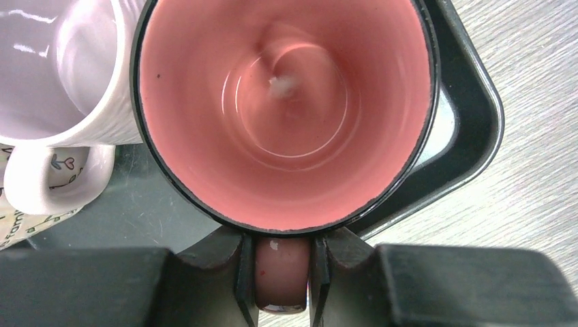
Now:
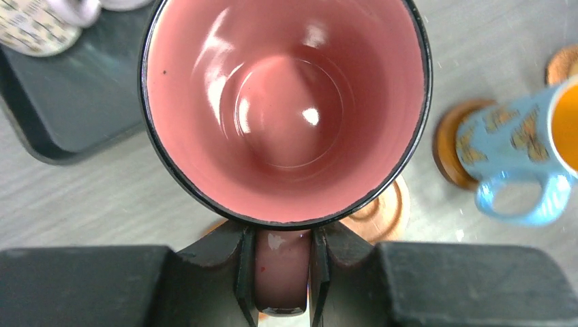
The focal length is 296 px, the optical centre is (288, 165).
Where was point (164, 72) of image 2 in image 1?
moved
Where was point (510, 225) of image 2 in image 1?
out of view
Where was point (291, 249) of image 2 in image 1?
moved
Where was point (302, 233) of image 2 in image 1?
moved
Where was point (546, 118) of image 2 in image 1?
out of view
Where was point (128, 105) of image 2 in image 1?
hidden
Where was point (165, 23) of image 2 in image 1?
moved
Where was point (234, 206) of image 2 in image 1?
moved
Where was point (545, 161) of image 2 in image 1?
out of view
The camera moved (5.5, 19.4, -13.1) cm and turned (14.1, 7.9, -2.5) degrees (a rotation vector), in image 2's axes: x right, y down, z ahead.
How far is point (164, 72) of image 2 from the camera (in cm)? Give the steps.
In image 1: it moved, so can't triangulate
Estimated depth: about 9.2 cm
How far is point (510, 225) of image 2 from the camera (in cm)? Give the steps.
In image 1: out of view, so can't triangulate
Estimated depth: about 34.6 cm
